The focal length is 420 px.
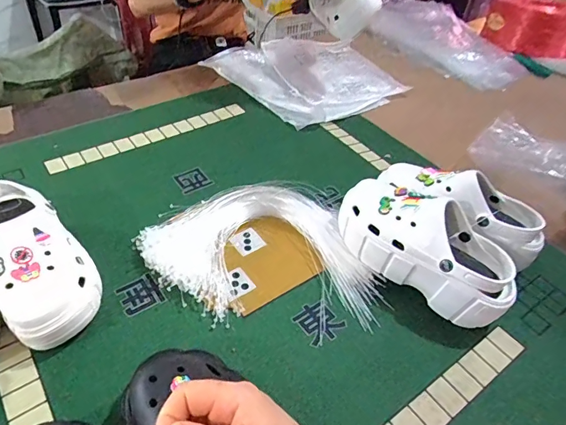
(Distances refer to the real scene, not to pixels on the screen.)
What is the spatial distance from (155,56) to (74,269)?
901 millimetres

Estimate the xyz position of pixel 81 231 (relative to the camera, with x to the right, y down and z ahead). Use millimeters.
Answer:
(-301, 29, 635)

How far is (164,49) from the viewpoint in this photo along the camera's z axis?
1.20 m

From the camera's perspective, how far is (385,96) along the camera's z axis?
100.7 centimetres

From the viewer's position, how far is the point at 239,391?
27.8 cm

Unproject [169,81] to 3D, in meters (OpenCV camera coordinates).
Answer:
(-0.257, -0.298, 0.962)

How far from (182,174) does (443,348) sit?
500mm

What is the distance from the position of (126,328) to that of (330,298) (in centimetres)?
27.0

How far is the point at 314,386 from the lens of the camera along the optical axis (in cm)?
50.3

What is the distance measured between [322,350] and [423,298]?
15.6cm

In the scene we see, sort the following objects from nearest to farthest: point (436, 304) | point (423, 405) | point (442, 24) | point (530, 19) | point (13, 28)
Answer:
point (423, 405)
point (436, 304)
point (530, 19)
point (442, 24)
point (13, 28)

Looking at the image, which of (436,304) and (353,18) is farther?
(353,18)

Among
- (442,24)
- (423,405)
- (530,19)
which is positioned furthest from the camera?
(442,24)

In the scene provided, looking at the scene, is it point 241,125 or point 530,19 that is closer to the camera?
point 241,125

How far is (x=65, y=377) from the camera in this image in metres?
0.49

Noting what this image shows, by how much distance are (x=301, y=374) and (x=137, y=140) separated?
1.807ft

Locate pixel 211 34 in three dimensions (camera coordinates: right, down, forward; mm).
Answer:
(-198, -494, 1174)

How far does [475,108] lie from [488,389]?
675 millimetres

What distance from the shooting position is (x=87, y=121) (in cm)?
83.6

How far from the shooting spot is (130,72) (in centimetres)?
130.5

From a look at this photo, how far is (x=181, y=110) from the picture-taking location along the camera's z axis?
90.1cm

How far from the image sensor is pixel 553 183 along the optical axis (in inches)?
28.89

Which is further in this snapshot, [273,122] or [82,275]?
[273,122]
